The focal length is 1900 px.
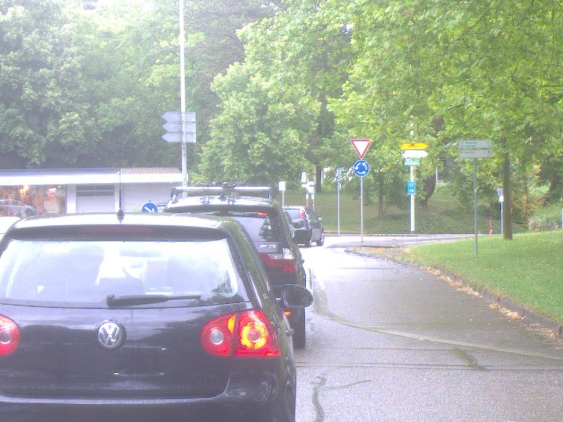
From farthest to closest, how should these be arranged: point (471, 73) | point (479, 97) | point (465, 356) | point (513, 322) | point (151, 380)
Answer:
point (479, 97)
point (471, 73)
point (513, 322)
point (465, 356)
point (151, 380)

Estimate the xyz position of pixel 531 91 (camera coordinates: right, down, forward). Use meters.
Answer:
(6.76, -3.22, 51.56)

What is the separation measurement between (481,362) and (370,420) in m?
5.54

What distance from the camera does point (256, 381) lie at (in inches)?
331

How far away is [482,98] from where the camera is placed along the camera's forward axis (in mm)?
54154

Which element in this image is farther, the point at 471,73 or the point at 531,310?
the point at 471,73

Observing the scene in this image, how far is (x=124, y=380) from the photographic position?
27.7 ft

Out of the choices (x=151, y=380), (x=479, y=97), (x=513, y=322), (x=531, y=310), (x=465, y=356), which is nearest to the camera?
(x=151, y=380)

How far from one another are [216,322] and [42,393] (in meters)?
0.84

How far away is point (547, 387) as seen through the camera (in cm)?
1617

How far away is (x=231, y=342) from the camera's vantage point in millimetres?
8679

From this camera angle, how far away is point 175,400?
8.40m

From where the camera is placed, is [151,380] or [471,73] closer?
[151,380]

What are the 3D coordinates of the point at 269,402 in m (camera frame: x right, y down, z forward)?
(-0.05, 0.85, 8.47)

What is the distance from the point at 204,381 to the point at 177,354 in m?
0.17

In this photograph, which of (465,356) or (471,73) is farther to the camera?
(471,73)

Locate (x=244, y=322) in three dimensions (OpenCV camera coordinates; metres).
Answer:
(-0.17, 0.50, 8.55)

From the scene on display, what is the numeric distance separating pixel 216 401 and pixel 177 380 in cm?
20

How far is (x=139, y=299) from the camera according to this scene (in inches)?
350

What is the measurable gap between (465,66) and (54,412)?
4083 centimetres

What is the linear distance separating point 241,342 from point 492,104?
4976cm

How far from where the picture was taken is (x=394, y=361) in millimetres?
18703

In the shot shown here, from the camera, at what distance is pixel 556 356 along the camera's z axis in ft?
64.2
